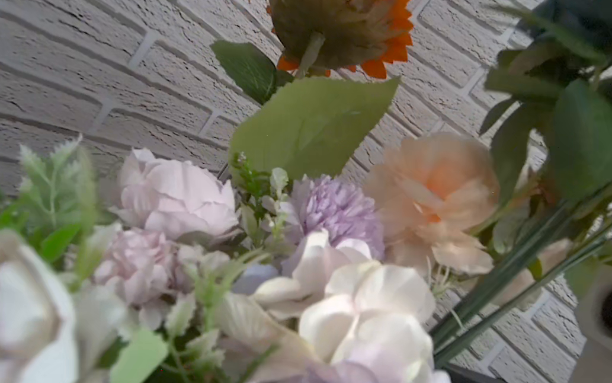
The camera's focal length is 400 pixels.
In terms of distance from the camera, does the point at (0, 125) exceed the point at (481, 102)?
No.
Distance between the point at (71, 82) and the point at (481, 102) please
I need it in cm.
55.0 centimeters.
The point at (0, 125) to the point at (105, 123), how far? I need it in cm.
10.6 centimeters.
What distance separates the point at (339, 22) from the camera? I need it in cm.
22.6 centimeters.
Depth-wise, which is further back, the point at (71, 82) or the point at (290, 31)?
The point at (71, 82).
Find the depth of the point at (502, 39). I need it in cm.
60.2 centimeters.
Given 100 centimeters, is the point at (105, 123) nearer the camera than that?
Yes.
How much distance lies between the point at (290, 31) and the point at (502, 39), point to point? I need it in cm.
49.8 centimeters.
